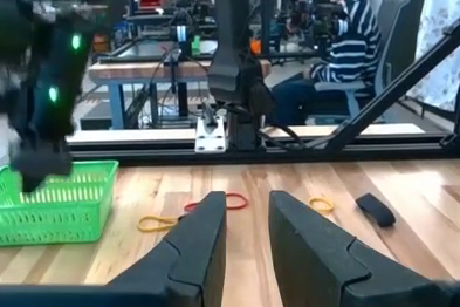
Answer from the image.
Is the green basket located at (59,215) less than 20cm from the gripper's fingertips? no
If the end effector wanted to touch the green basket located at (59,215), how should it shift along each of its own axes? left by 17.9cm / down by 15.3cm / forward by 25.5cm
